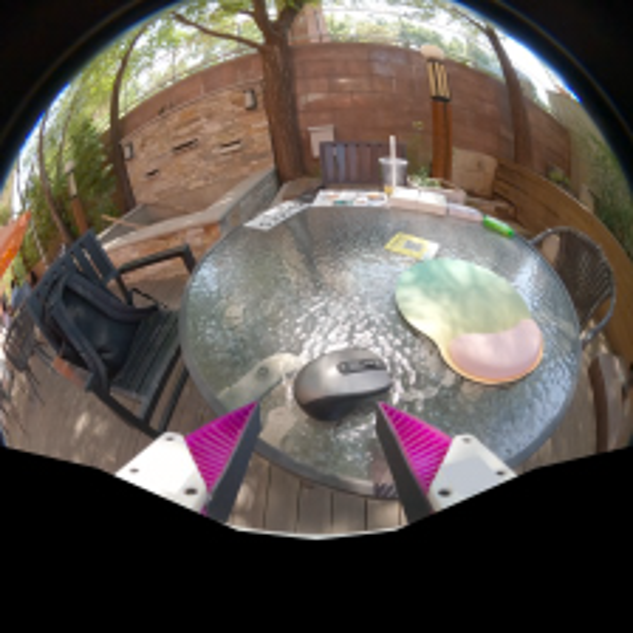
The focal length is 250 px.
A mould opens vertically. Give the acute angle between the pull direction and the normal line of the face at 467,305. 1°
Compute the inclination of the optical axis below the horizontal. 44°
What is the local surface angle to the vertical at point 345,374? 78°
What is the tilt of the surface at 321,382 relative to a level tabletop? 14°
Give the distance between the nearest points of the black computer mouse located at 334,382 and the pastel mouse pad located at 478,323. 7.1 cm
